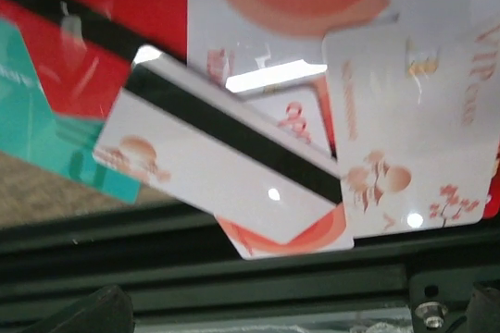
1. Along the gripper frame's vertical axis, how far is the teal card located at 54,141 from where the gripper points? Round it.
up: 3cm
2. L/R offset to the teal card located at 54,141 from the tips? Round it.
left: 9cm
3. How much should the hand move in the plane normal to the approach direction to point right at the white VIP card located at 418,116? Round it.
right: 4cm, up: 4cm
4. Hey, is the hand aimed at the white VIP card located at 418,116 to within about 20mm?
no
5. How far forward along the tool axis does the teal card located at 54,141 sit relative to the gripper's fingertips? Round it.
6cm
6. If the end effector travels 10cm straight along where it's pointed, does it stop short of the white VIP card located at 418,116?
no
